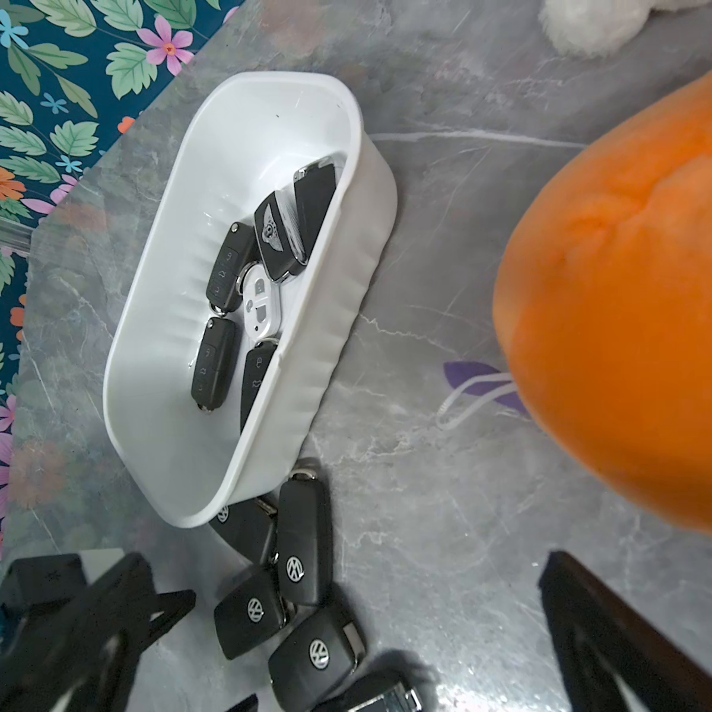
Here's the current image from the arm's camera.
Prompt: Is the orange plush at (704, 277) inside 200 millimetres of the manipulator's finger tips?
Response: Yes

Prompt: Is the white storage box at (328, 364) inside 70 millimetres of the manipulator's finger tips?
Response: No

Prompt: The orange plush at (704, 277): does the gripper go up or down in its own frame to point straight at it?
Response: Up

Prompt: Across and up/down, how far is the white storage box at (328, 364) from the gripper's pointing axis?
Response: Left 4 millimetres / down 28 millimetres

